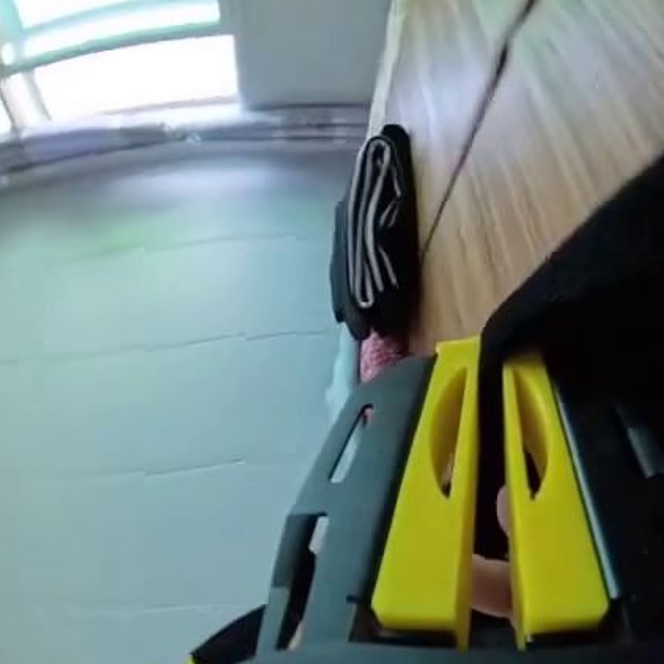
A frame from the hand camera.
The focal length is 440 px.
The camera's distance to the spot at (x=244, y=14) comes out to 2.89 metres.
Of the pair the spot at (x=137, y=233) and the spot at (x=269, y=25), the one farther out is the spot at (x=137, y=233).
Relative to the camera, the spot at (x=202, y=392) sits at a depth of 3.22 metres.
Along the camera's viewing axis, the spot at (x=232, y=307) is 3.49 metres out.
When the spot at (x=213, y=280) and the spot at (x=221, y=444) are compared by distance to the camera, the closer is the spot at (x=221, y=444).
